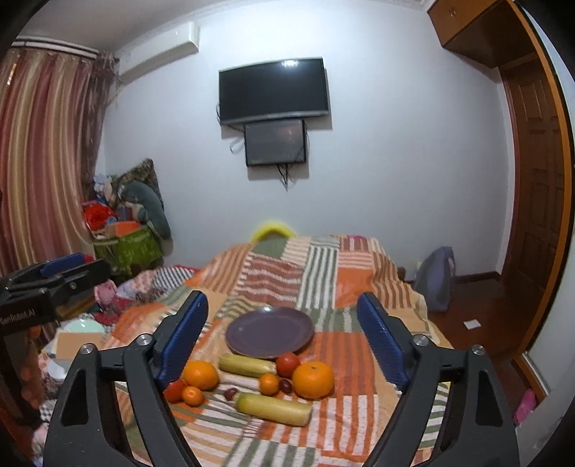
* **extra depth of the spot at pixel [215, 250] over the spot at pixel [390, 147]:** 0.39 meters
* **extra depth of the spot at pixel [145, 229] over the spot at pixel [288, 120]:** 0.23 meters
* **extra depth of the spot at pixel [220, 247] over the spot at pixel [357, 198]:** 0.25 meters
